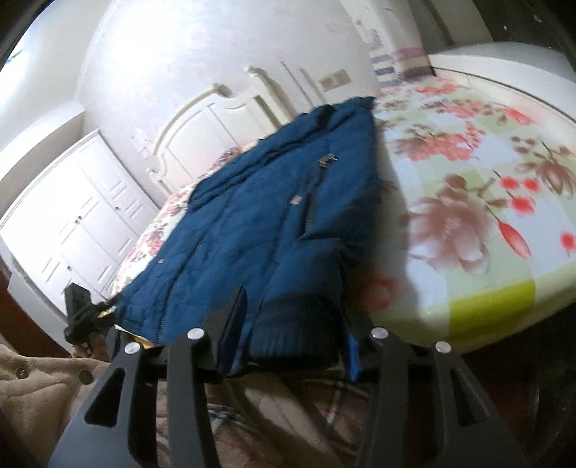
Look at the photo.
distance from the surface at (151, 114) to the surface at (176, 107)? 0.326 metres.
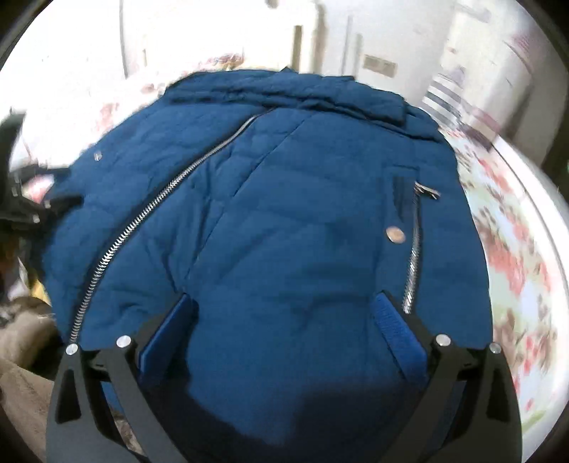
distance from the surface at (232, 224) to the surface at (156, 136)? 0.176 metres.
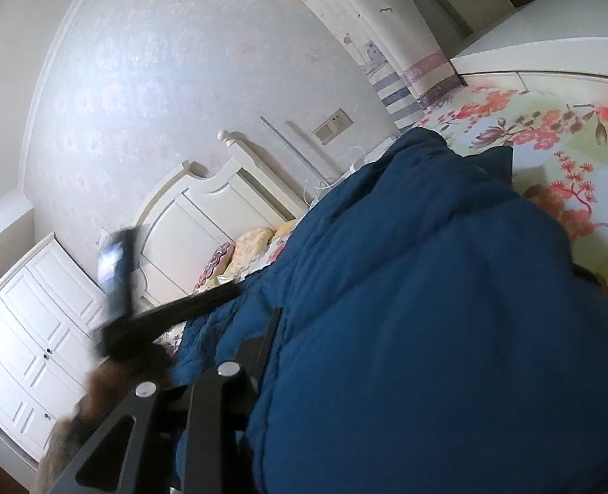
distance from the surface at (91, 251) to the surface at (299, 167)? 1.839 metres.
